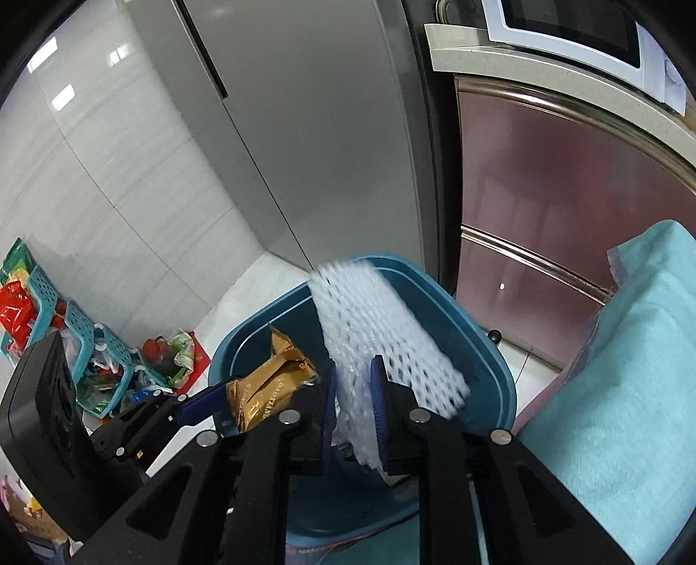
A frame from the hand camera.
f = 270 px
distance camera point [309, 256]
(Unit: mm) 1025 mm
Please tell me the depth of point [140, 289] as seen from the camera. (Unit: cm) 92.5 cm
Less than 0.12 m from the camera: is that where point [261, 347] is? No
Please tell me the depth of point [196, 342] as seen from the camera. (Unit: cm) 119.6 cm
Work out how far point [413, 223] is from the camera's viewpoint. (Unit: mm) 539 mm
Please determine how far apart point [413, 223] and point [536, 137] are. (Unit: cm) 31.8 cm
